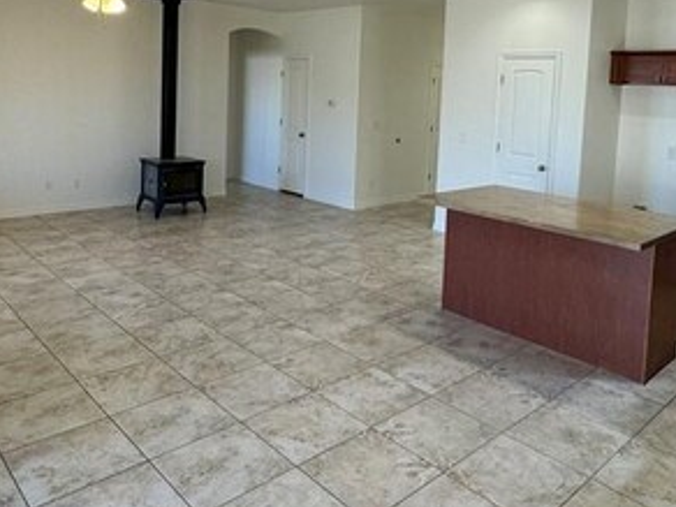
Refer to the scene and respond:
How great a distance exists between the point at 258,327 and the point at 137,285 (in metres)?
1.36

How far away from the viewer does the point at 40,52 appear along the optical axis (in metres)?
6.93

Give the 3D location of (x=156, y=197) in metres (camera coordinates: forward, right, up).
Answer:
(7.48, -2.19, 0.76)

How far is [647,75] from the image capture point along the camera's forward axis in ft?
17.9

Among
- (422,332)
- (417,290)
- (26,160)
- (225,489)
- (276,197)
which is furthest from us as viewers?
(276,197)

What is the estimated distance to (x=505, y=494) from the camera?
272cm

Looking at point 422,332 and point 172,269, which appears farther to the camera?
point 172,269

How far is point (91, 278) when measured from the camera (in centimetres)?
530

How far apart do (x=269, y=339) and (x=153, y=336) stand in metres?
0.76

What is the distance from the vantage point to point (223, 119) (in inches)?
340

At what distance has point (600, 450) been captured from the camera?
9.88 feet

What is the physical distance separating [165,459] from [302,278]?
8.37 feet

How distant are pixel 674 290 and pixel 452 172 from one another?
359 cm

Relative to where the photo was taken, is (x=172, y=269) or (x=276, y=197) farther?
(x=276, y=197)

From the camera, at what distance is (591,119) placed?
563 centimetres

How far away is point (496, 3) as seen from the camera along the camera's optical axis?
6.04 meters

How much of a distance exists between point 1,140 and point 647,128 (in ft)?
23.4

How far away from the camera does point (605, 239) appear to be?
3.24 meters

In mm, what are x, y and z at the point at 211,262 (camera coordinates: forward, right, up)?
(5793, -1151, -14)

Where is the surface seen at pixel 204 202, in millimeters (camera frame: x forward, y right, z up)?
(7928, -1703, 748)

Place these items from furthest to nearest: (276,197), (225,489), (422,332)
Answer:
(276,197) > (422,332) > (225,489)

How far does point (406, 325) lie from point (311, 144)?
487cm
